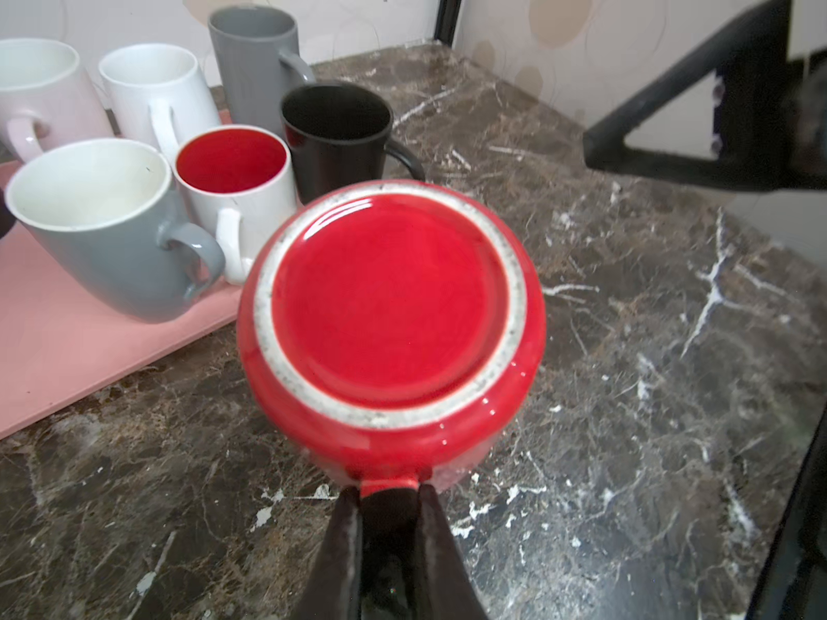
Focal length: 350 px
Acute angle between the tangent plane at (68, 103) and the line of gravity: 4 deg
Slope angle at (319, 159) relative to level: 85 deg
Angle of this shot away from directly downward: 37 deg
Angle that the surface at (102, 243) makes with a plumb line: 4 deg
